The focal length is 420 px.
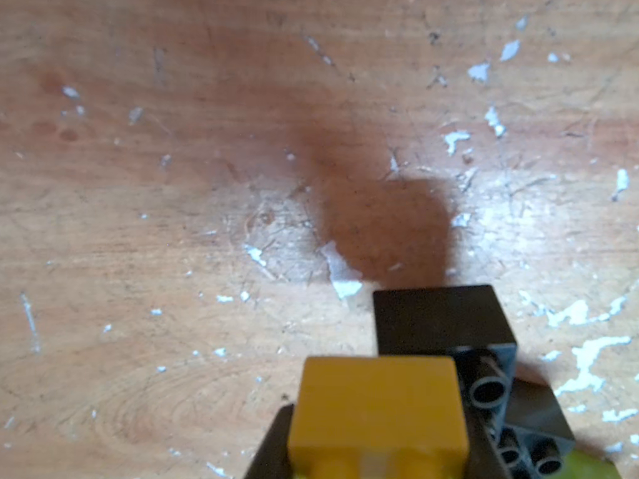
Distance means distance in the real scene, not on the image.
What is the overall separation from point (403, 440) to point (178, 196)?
7.8cm

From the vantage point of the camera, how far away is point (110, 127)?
10.6 centimetres

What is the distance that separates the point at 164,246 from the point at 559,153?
0.362 feet

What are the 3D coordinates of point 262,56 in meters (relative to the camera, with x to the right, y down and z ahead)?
(-0.013, -0.040, 0.095)

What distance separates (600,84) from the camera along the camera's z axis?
3.67 inches

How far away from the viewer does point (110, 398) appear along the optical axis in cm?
15.7

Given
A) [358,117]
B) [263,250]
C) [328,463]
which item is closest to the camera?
[328,463]

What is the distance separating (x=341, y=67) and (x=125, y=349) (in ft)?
0.351

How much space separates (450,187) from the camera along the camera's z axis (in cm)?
11.0

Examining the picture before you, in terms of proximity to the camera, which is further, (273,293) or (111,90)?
(273,293)

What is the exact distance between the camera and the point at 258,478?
8.0 cm

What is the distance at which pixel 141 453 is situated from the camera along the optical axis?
0.566 ft

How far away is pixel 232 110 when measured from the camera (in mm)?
102

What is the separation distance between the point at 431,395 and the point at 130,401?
0.379ft

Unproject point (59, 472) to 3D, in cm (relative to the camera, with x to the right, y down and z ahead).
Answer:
(-9.4, 7.9, 17.9)

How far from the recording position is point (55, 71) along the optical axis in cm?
10.0

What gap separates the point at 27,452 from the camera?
173 millimetres

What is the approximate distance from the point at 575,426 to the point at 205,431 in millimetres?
140

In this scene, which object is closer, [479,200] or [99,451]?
[479,200]

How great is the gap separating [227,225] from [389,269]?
0.048 meters

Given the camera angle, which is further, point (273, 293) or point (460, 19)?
point (273, 293)

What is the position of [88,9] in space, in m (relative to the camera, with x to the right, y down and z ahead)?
(-0.049, -0.047, 0.093)

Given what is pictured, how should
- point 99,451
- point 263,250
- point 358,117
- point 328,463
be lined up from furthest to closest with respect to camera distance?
point 99,451 > point 263,250 > point 358,117 > point 328,463
